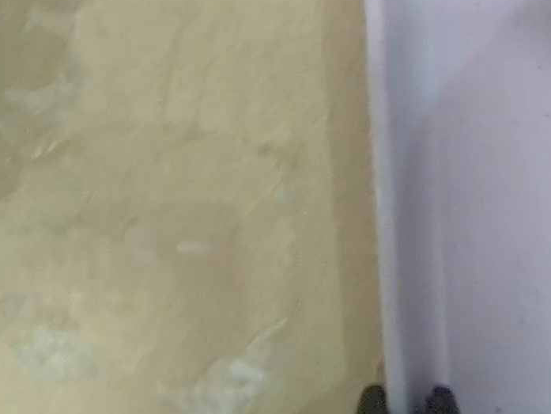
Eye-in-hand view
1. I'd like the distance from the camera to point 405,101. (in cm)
Somewhere near 9.2 centimetres.
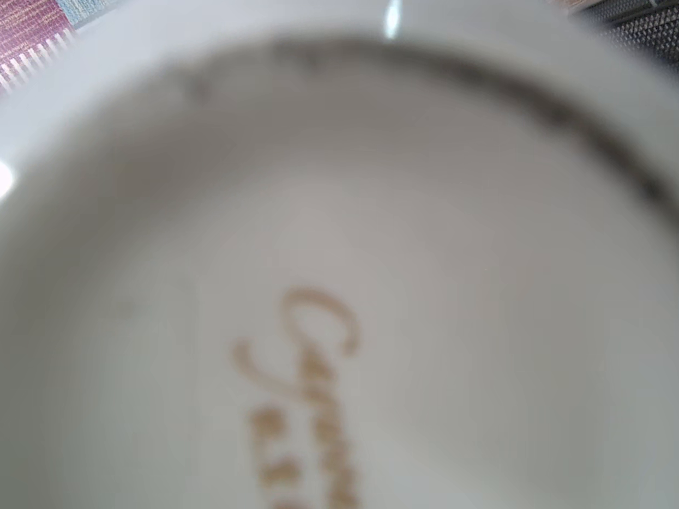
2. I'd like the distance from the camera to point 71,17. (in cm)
Somewhere near 59.7 centimetres.
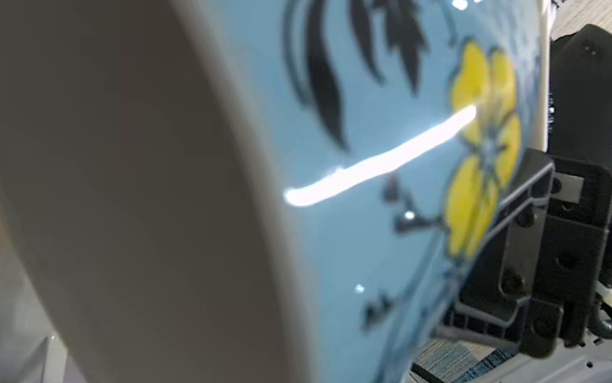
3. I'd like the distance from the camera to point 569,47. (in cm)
Somewhere near 22.2 centimetres.
